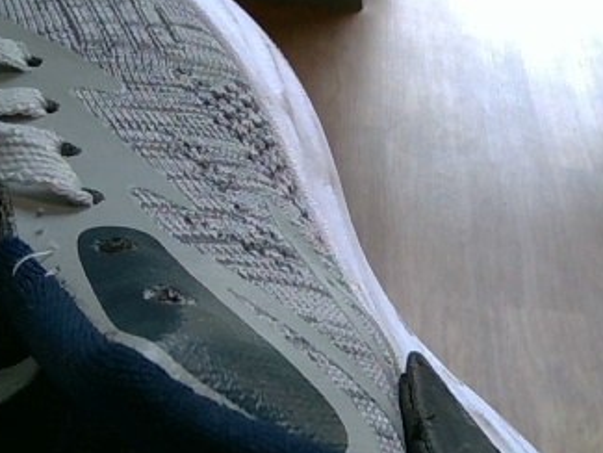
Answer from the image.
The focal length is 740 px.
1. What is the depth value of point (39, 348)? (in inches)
approximately 2.9 inches
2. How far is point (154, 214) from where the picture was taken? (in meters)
approximately 0.098 meters
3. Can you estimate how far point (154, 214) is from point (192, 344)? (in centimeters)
approximately 2.8 centimeters
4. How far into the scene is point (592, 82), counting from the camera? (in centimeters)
approximately 111.8 centimeters
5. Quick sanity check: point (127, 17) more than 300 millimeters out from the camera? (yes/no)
no
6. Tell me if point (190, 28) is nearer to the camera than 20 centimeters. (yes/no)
yes
